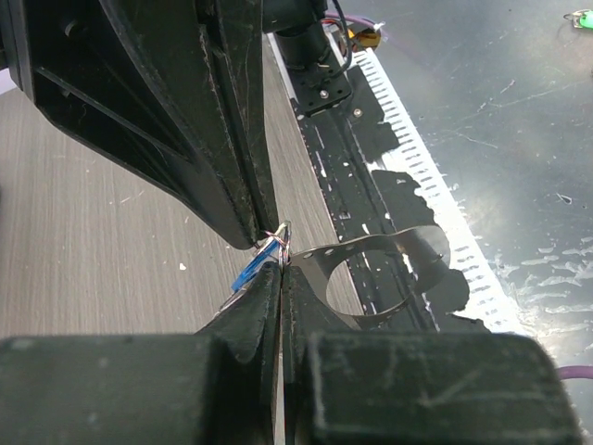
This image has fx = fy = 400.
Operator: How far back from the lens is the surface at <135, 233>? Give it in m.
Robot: about 0.533 meters
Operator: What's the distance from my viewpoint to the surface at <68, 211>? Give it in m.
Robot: about 0.586 meters
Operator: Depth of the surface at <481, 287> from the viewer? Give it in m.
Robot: about 0.383 meters
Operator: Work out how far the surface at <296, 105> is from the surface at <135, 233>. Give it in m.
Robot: about 0.278 meters
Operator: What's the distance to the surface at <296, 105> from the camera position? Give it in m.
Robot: about 0.544 meters
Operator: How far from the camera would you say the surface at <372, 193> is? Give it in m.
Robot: about 0.458 meters
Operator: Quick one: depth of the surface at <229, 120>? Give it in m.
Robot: about 0.105 meters
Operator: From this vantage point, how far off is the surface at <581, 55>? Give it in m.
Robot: about 0.455 meters
